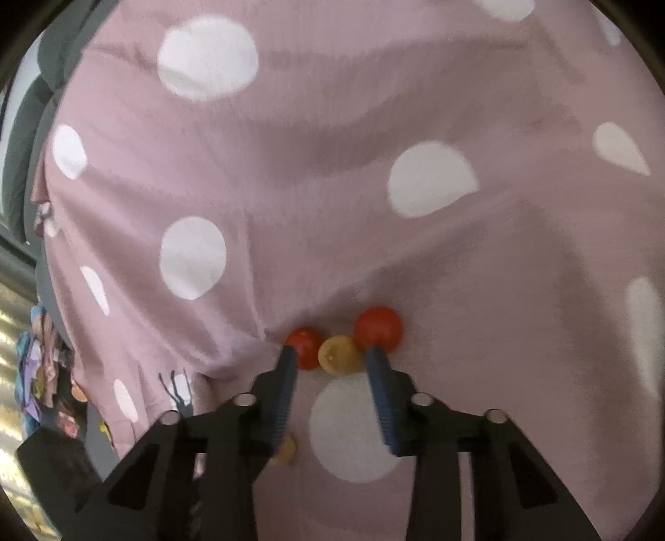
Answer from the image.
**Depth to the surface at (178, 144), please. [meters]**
0.141 meters

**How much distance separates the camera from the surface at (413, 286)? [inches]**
5.6 inches

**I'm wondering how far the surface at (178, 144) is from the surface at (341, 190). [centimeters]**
12.9 centimeters

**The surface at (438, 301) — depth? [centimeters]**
13.6 centimeters

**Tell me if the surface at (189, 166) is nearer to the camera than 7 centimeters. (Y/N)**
N

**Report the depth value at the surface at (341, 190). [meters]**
0.178 meters

